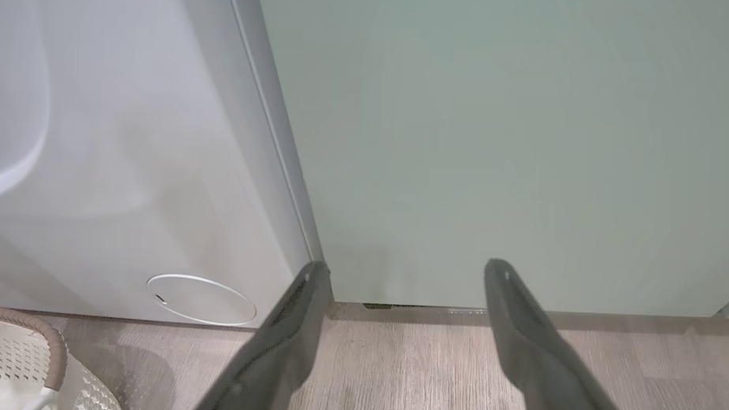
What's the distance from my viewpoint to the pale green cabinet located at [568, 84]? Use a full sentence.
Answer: The pale green cabinet located at [568, 84] lies at roughly 22.1 cm from the camera.
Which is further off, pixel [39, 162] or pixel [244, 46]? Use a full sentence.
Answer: Of the pair pixel [39, 162] and pixel [244, 46], the one farther out is pixel [39, 162].
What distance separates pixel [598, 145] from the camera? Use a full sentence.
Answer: The camera depth at pixel [598, 145] is 24.7 cm.
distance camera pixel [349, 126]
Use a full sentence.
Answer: The distance from the camera to pixel [349, 126] is 26.2 cm.
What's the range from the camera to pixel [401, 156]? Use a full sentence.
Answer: Looking through the camera, pixel [401, 156] is about 27.4 cm away.
